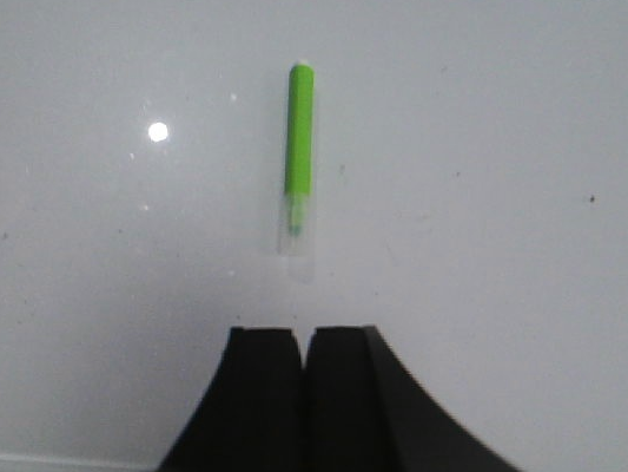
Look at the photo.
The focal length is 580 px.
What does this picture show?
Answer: It shows a green pen-like object lying on a pale speckled surface in front of a dark two-fingered gripper.
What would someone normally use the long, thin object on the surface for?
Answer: It looks like a pen or marker, which is normally used for writing or drawing.
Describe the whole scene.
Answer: A green pen-like object with a clear end lies on a pale, speckled surface, with a bright spot of reflected light to its left. Two dark gripper fingers reach in from the bottom of the view. The rest of the surface is mostly bare.
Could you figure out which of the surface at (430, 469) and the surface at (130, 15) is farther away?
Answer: The surface at (130, 15) is deeper.
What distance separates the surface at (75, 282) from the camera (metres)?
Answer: About 0.326 meters.
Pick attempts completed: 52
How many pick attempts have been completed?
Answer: 52 pick attempts
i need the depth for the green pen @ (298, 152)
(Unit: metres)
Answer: Around 0.360 meters.
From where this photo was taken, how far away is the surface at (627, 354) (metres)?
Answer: 0.328 meters or so.
